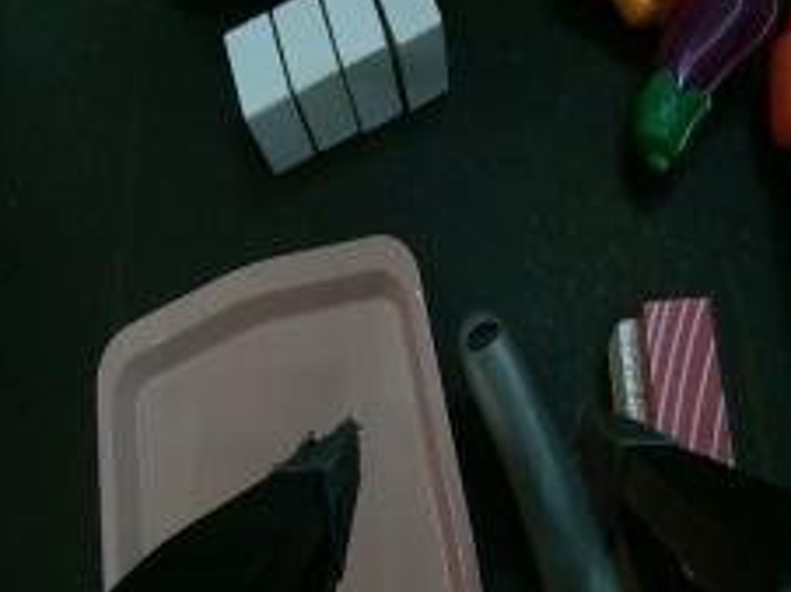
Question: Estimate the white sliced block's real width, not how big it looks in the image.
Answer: 0.021 m.

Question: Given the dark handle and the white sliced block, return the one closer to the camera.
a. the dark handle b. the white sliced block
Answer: a.

